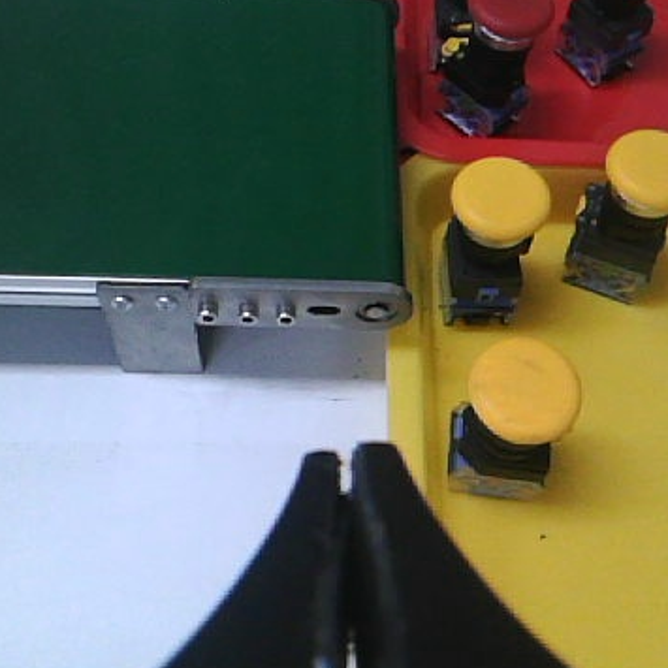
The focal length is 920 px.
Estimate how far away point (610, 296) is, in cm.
41.3
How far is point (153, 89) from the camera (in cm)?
37.6
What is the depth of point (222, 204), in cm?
34.7
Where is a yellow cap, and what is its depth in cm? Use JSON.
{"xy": [525, 388], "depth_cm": 30.7}
